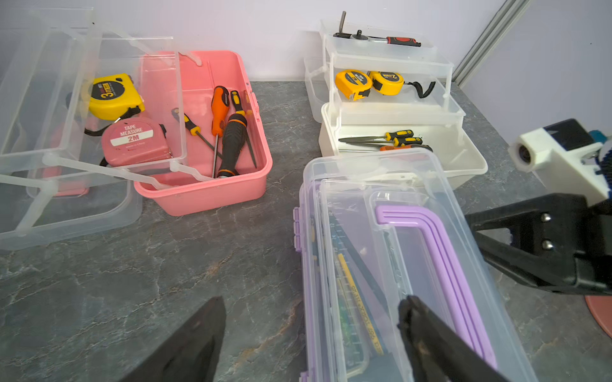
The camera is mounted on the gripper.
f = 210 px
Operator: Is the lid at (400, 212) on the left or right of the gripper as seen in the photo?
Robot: right
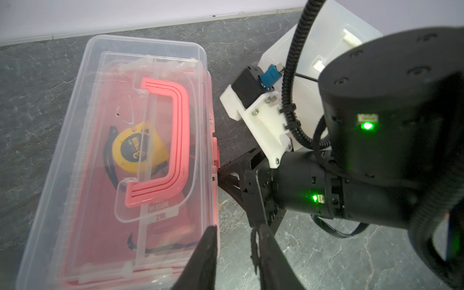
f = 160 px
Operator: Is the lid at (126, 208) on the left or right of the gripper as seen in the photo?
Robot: left
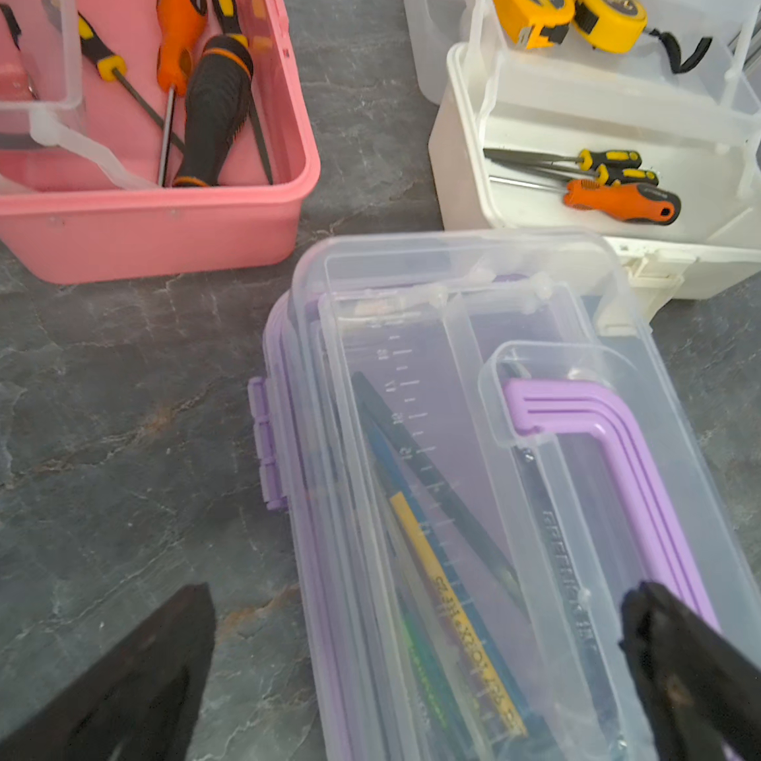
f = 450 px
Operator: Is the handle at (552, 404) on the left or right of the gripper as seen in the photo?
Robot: right
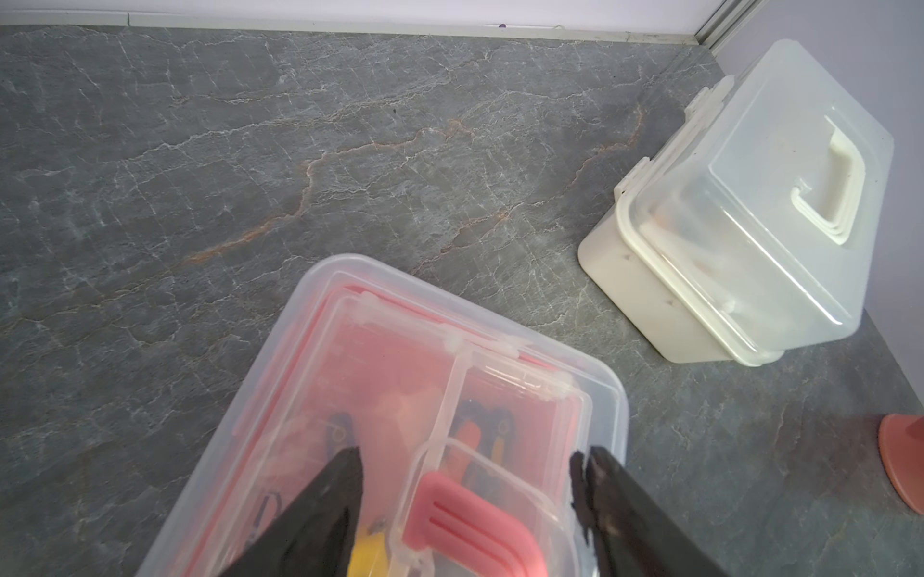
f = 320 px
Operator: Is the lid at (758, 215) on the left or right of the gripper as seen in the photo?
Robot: right
